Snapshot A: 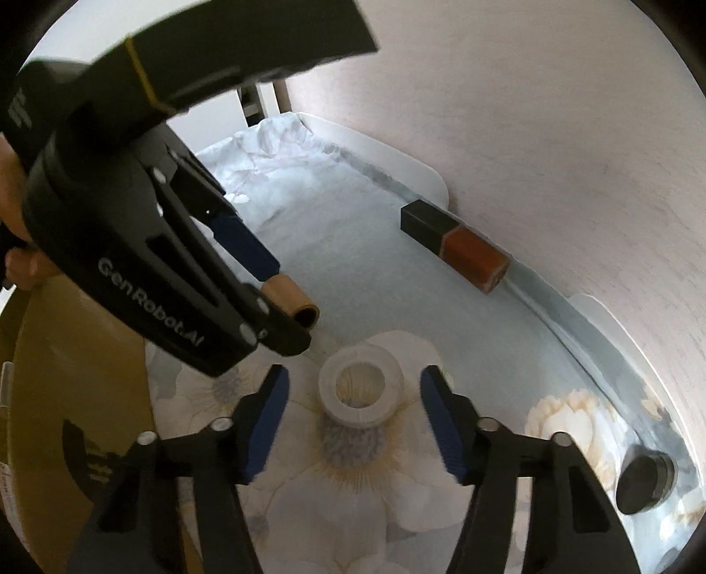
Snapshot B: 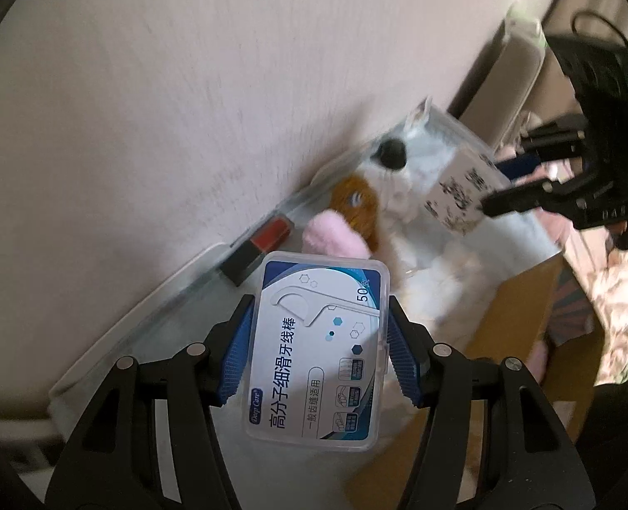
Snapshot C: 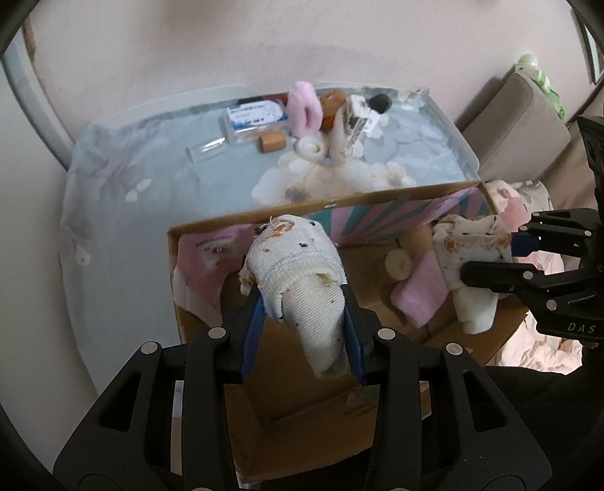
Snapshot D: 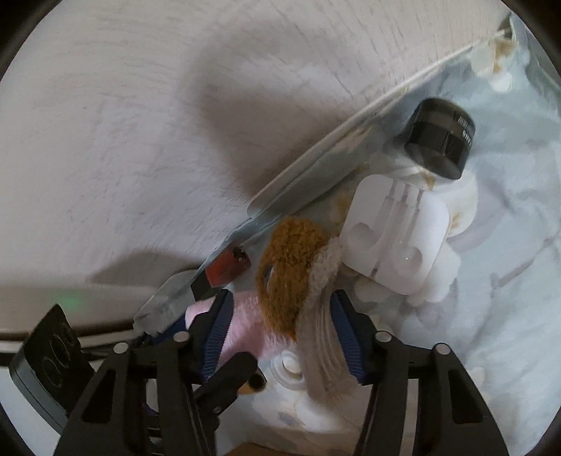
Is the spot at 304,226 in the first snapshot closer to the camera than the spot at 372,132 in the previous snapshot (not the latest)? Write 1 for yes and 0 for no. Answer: 1
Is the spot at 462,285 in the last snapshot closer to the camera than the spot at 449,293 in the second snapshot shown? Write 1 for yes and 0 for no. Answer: 1
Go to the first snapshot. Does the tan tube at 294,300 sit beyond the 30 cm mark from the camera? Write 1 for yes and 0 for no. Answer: 0
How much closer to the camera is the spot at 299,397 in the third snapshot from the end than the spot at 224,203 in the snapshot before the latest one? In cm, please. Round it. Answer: 14 cm
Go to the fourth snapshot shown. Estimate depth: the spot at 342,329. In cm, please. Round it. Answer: 9 cm
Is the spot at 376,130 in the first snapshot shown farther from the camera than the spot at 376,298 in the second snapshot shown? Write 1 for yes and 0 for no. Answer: 1
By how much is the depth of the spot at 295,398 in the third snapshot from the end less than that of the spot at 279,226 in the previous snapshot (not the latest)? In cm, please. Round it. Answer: 4 cm
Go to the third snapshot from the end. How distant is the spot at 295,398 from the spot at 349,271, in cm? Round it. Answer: 6 cm
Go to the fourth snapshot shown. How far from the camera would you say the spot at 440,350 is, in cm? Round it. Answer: 6 cm
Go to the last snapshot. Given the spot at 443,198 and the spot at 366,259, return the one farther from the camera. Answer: The spot at 366,259
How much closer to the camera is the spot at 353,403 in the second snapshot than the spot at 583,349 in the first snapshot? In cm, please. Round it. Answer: 3 cm
